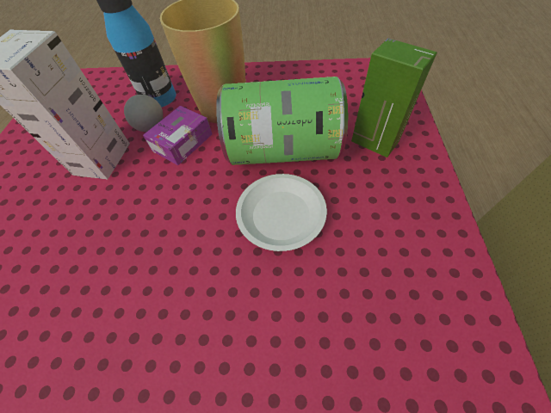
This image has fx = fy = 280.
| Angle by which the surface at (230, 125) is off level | 48 deg |
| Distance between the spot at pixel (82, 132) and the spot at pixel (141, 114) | 62 mm |
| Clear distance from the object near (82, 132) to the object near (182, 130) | 31 mm |
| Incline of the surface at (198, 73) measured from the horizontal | 86 deg |
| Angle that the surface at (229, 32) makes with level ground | 89 deg |
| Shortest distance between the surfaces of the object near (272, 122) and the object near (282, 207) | 12 mm |
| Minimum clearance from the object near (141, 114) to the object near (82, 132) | 12 mm |
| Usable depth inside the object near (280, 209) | 9 mm |
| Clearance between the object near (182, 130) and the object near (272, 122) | 24 mm |
